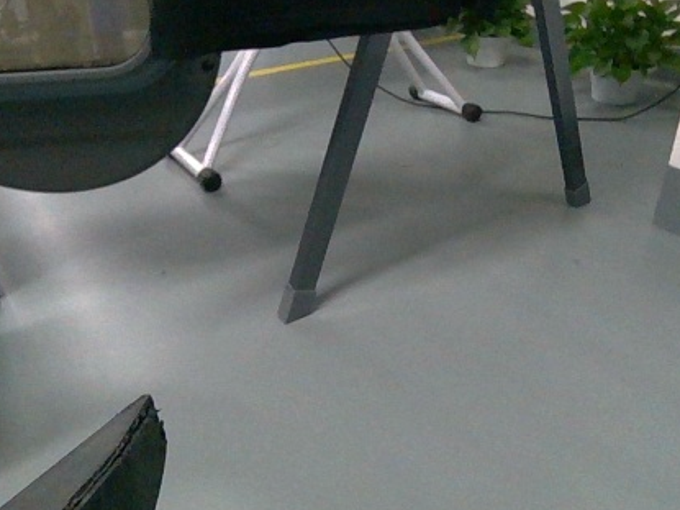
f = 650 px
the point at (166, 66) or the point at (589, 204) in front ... The point at (166, 66)
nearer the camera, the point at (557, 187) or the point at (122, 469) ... The point at (122, 469)
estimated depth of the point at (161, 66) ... 740 mm
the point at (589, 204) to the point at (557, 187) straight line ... 75 mm
